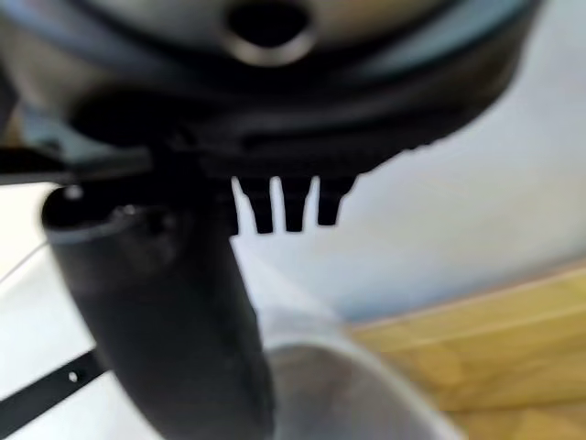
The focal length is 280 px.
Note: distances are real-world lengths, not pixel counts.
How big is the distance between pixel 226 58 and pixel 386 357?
17.1cm

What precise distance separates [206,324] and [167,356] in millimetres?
12

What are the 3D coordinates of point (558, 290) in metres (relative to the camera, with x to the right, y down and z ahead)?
(0.130, 0.030, 0.133)

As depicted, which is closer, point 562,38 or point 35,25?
point 35,25

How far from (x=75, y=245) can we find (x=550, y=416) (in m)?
0.209

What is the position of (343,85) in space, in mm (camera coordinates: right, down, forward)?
(9, -24, 47)

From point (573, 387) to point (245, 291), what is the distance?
0.560 feet

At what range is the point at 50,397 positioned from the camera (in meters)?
0.148

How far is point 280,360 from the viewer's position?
0.169 meters

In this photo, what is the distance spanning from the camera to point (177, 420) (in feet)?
0.254

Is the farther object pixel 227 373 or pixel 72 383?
pixel 72 383

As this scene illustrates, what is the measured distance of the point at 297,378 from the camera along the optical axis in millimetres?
163

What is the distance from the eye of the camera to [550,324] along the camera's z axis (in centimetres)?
13.5

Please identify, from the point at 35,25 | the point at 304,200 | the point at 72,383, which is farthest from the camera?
the point at 72,383

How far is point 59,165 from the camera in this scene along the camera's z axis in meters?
0.122

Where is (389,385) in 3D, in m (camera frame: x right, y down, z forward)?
(0.054, 0.087, 0.153)

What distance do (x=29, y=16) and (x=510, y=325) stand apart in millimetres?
200

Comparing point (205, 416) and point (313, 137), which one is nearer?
point (313, 137)

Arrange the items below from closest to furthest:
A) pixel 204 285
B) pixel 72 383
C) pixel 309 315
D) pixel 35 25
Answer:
1. pixel 35 25
2. pixel 204 285
3. pixel 72 383
4. pixel 309 315

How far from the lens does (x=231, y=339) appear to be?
0.244 ft

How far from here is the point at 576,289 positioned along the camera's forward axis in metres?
0.129

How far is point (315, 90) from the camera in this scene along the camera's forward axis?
4.7 cm

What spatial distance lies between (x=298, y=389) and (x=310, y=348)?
2.3cm
